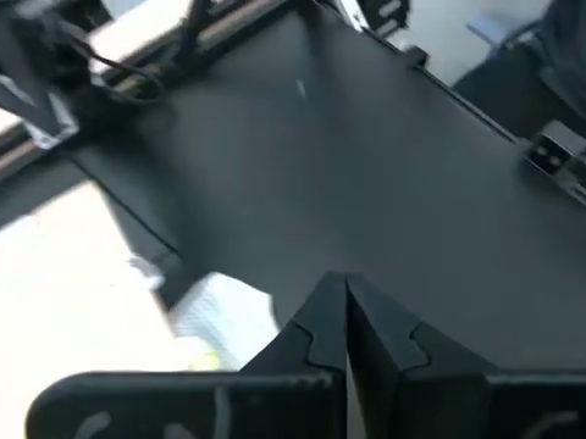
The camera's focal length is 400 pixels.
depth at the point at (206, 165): 50.1 cm
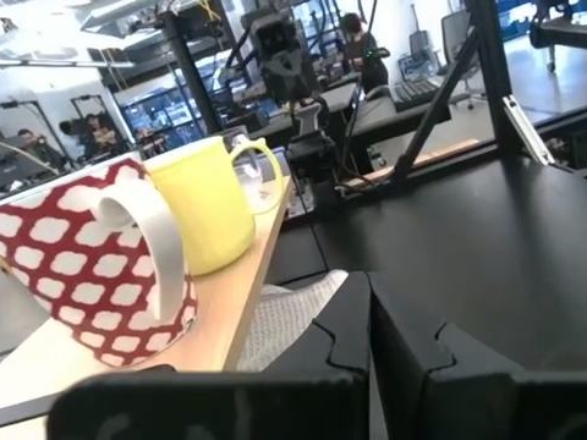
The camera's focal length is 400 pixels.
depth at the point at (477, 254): 44.6 cm
